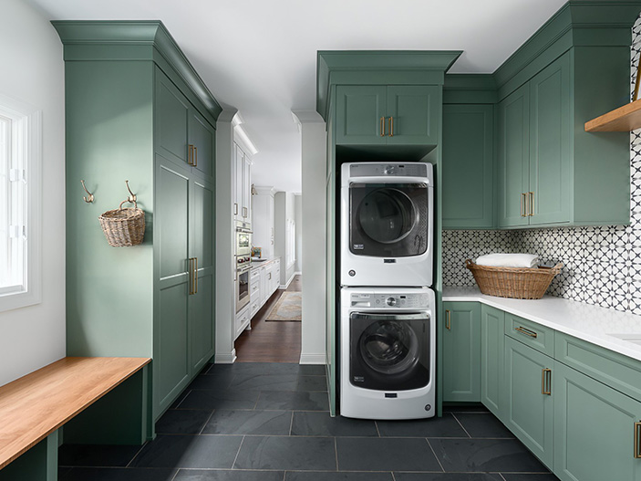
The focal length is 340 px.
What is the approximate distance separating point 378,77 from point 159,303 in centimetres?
208

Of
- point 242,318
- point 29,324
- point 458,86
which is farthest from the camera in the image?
point 242,318

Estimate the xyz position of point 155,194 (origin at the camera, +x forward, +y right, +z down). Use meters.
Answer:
(2.08, -1.00, -0.28)

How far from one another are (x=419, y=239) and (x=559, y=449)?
132 centimetres

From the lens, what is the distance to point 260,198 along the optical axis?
26.5 ft

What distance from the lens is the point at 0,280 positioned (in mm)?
1712

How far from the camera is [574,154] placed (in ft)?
6.29

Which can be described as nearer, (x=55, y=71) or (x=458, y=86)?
(x=55, y=71)

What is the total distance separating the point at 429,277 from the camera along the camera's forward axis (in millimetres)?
2349

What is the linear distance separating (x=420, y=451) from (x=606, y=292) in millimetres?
1453

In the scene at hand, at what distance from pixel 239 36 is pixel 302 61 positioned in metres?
0.47

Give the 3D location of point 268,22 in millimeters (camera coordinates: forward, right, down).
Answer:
(2010, -304, -1274)

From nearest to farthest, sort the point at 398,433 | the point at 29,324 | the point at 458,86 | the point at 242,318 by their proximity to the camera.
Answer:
the point at 29,324 → the point at 398,433 → the point at 458,86 → the point at 242,318

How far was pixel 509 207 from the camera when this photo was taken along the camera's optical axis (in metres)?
2.50

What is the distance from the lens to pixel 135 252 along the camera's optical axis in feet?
6.72

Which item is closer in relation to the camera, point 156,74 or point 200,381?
point 156,74

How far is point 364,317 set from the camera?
89.7 inches

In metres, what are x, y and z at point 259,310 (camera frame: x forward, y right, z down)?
(5.90, -1.05, 1.21)

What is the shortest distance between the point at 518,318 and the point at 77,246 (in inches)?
104

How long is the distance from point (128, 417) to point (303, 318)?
1.72 m

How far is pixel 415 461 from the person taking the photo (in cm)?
192

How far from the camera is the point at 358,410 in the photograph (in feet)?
7.60

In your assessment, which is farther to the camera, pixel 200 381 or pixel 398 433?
pixel 200 381
